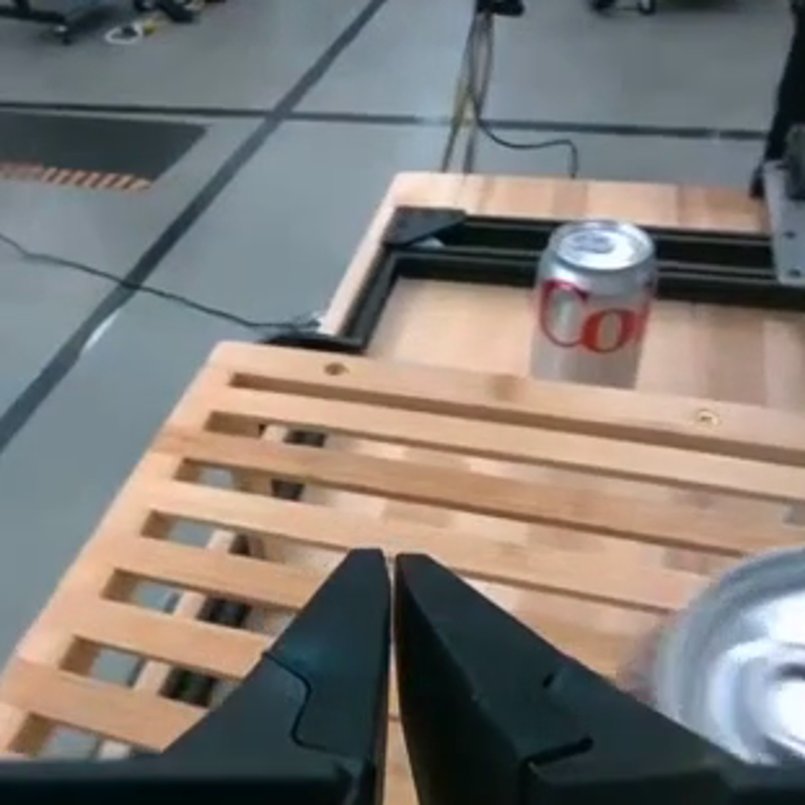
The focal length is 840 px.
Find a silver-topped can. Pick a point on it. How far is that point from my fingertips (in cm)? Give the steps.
Where the fingertips would meet: at (390, 587), depth ≈ 11.0 cm
Silver-topped can: at (596, 273), depth ≈ 45.9 cm
Ahead = object depth - fingertip depth = 45.9 - 11.0 = 34.9 cm
Right of the fingertips ≈ 14.6 cm
Down from the fingertips ≈ -11.1 cm
Distance = sqrt(ahead^2 + right^2 + down^2) = sqrt(34.9^2 + 14.6^2 + (-11.1)^2) = 39.4 cm
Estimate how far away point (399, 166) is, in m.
2.644
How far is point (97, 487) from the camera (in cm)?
177.0
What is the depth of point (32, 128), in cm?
319.4
